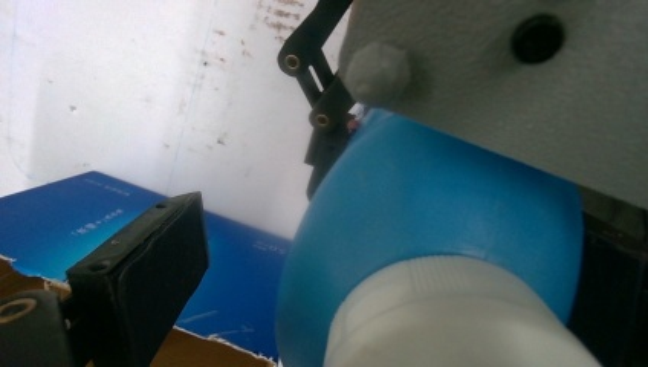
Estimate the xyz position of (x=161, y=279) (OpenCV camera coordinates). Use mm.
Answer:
(-43, 25, 86)

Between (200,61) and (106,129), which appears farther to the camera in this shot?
(106,129)

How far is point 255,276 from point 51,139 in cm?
27.0

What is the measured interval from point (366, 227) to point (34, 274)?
0.248m

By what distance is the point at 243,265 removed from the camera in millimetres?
295

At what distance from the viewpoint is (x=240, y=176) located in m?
0.351

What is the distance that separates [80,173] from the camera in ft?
1.176

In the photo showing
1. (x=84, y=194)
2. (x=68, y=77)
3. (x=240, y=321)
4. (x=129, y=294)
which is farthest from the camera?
(x=68, y=77)

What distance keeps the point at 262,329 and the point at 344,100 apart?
0.196 m

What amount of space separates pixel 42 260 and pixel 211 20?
237mm

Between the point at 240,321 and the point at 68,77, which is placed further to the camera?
the point at 68,77

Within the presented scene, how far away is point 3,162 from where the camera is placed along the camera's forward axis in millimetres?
359

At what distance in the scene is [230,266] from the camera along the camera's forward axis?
285mm

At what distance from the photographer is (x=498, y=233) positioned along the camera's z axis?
1.76 inches

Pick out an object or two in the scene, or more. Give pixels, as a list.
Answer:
- white ribbed screw cap (450, 321)

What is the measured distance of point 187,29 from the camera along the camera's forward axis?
0.311 metres

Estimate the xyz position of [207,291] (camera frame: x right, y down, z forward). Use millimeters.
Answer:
(-88, 81, 249)

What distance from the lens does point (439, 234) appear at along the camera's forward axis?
0.045 meters
